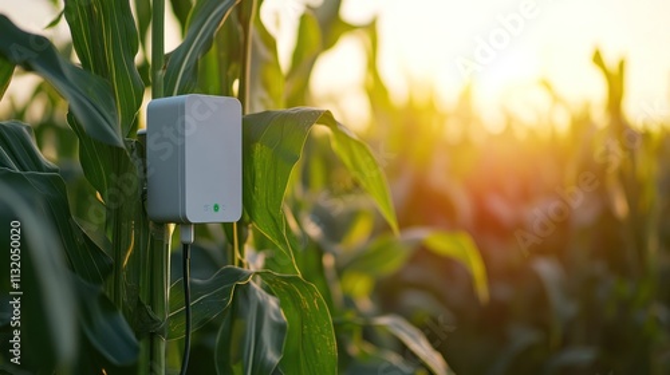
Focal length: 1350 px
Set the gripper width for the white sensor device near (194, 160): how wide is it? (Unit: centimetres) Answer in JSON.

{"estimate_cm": 11}

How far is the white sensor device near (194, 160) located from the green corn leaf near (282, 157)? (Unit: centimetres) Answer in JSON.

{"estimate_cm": 12}

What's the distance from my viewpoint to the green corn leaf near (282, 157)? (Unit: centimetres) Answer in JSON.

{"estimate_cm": 158}

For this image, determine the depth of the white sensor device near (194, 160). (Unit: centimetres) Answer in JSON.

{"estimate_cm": 151}

